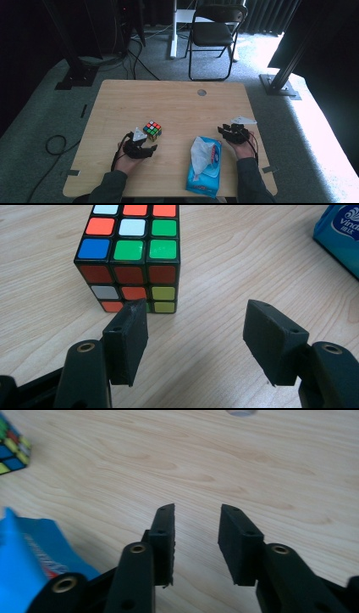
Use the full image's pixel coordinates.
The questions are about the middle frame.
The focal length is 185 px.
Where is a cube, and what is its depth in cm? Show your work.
Position in the image: (128, 255)
Edge pixels: (74, 259), (180, 259)
Apparent size = 180 - 74 = 106 px
Actual size ~ 5.4 cm
Distance = focal length * actual size / apparent size = 185 * 5.4 / 106 = 9.4 cm
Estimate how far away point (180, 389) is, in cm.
11.9
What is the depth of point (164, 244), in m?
0.10
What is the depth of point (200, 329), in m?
0.14
